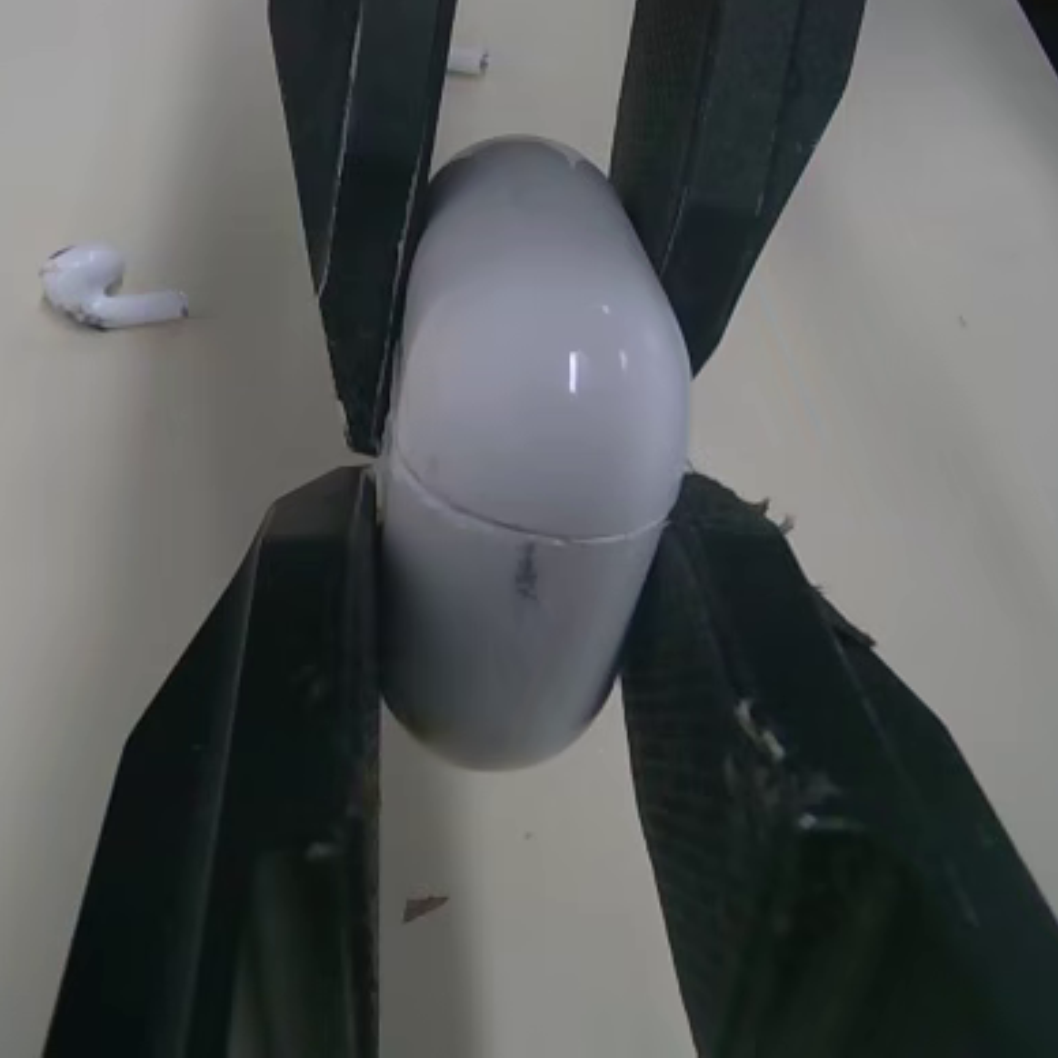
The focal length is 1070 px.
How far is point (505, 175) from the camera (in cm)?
8.2
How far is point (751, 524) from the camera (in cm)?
7.3
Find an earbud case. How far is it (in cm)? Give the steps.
Pixel: (527, 380)
Edges: (385, 432), (681, 485)
Size in pixels = √((681 − 385)² + (485 − 432)²) = 301 px
Real size ≈ 2.0 cm
Distance from the camera = focal length × real size / size in pixels = 1070 × 2.0 / 301 = 7.1 cm
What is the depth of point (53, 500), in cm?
20.1
